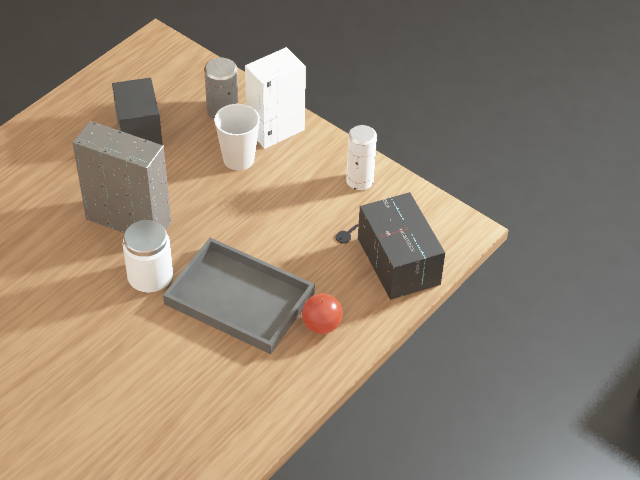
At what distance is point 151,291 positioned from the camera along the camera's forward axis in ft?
7.838

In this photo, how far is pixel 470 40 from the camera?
426.6 cm

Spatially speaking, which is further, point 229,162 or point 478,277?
point 478,277

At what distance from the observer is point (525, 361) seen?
3.442 m

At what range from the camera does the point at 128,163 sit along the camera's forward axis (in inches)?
91.54

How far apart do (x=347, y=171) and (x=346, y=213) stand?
85 mm

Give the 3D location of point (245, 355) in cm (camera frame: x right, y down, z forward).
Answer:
(-13.1, 20.3, 231.0)

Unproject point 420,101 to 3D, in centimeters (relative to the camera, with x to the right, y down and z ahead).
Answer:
(31.2, -42.9, 407.5)

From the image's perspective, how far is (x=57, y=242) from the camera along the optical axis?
2.471 metres

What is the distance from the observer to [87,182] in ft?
7.938

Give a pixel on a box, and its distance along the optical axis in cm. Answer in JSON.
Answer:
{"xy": [121, 178], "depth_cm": 236.6}

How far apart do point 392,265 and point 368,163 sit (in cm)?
26.9

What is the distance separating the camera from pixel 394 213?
2408 mm

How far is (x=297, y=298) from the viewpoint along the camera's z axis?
2391mm

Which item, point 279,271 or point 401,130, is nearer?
point 279,271

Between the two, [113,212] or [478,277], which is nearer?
[113,212]

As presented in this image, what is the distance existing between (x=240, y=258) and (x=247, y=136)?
0.248 m

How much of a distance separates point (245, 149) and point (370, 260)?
0.336m
